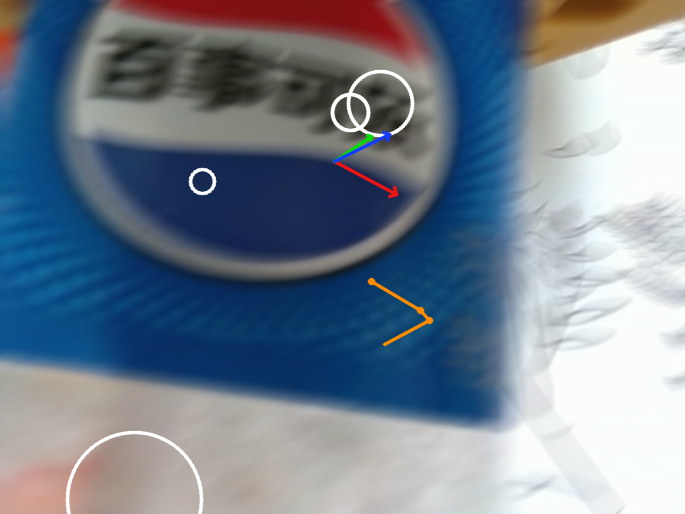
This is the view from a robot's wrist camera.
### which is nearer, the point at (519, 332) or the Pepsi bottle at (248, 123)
Pepsi bottle at (248, 123)

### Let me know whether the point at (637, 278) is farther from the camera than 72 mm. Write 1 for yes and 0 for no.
1

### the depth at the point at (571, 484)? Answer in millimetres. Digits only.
90

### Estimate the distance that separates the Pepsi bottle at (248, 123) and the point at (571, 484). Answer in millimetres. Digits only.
79

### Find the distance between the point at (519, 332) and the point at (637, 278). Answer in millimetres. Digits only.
22

